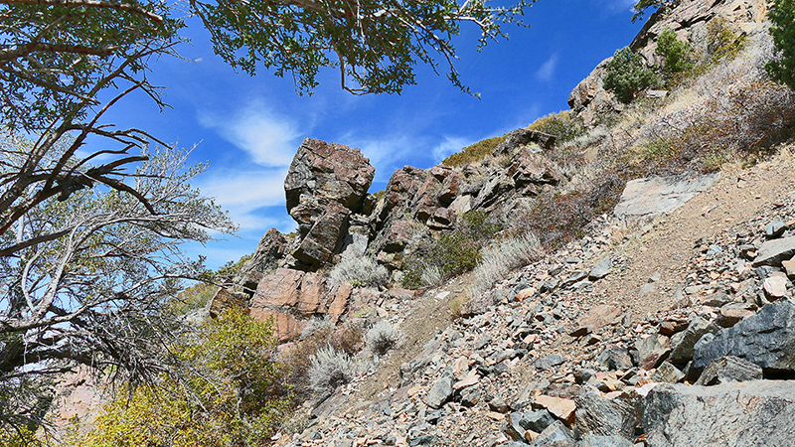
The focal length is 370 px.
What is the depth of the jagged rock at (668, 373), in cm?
302.3
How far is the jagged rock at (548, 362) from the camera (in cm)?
418.4
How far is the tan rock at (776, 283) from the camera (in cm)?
317.8
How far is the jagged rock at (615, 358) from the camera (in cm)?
356.8
